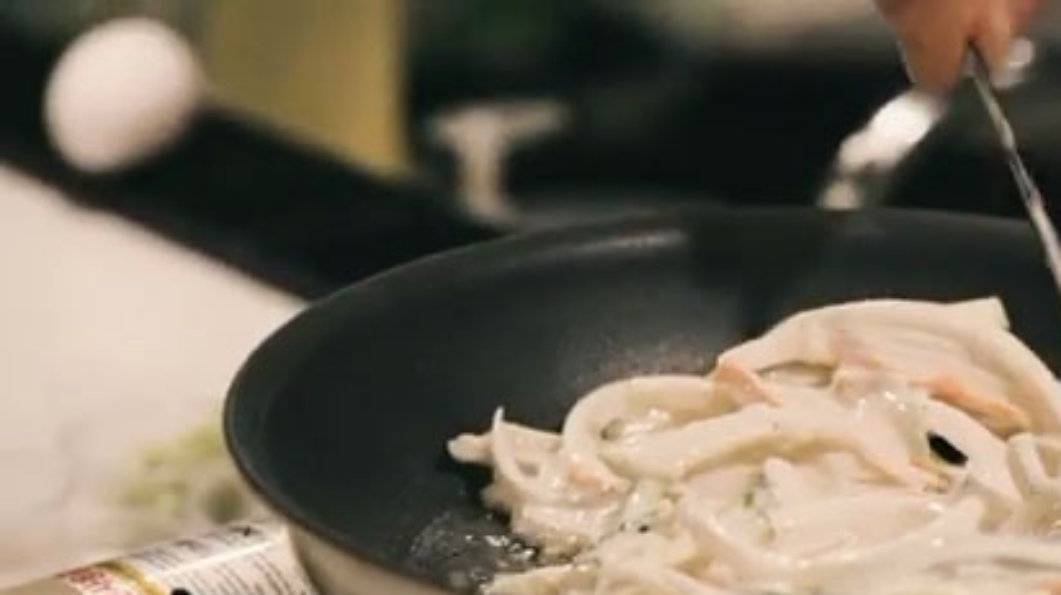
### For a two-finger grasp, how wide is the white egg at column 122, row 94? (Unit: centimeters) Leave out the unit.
4.8

